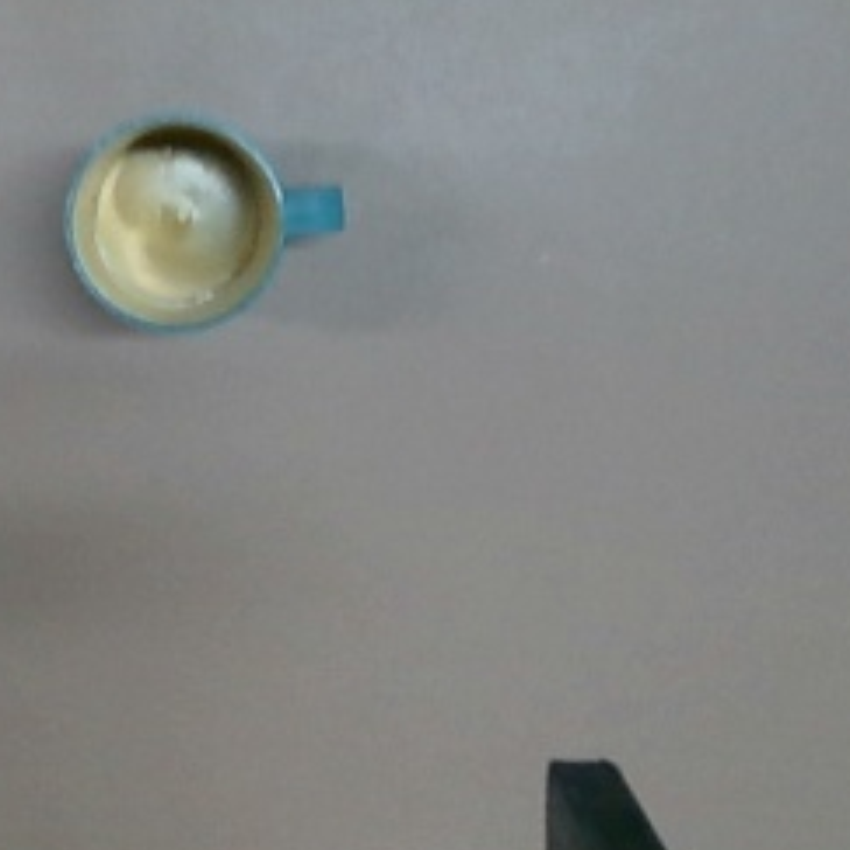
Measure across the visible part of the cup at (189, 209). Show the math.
True span ~ 9.3 cm
Endpoints: (89, 292), (259, 152)
Apparent span = sqrt((259 - 89)**2 + (292 - 152)**2) = 220 px
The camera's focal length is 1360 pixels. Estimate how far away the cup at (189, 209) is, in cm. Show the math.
Distance from the camera = focal length * true span / apparent span = 1360 * 9.3 / 220 = 57.5 cm
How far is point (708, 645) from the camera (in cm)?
62.0
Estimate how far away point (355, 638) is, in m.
0.617
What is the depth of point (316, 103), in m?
0.598
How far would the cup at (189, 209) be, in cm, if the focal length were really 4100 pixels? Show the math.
Distance from the camera = focal length * true span / apparent span = 4100 * 9.3 / 220 = 173.3 cm
